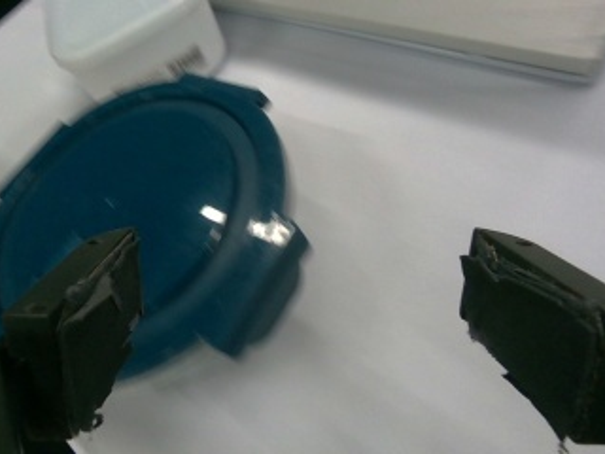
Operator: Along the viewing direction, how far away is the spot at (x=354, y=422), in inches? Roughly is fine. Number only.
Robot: 7
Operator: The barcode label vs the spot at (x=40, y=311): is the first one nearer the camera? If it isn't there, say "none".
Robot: No
